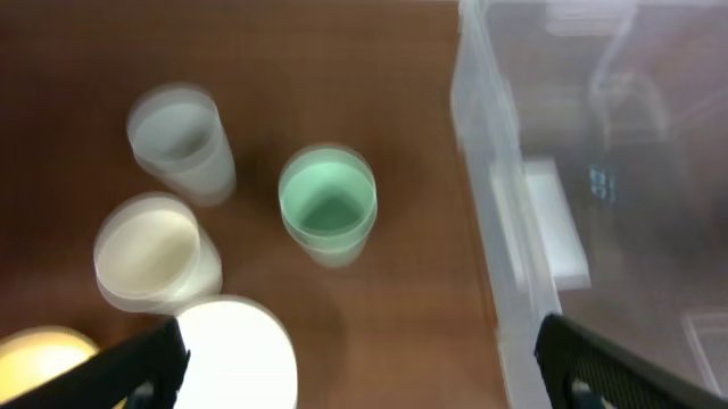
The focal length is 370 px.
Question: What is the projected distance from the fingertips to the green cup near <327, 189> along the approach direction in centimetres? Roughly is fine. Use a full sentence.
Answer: Only counting the approach direction, the green cup near <327, 189> is forward of the fingertip plane by 25 centimeters.

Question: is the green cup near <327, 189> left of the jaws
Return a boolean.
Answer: True

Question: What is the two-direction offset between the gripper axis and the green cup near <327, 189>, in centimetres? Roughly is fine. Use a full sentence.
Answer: The alignment correction needed for the green cup near <327, 189> in the gripper's own frame is 4 centimeters left and 7 centimeters down.

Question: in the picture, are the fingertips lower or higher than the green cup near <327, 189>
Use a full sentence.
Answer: In the picture, the fingertips appear lower than the green cup near <327, 189>.

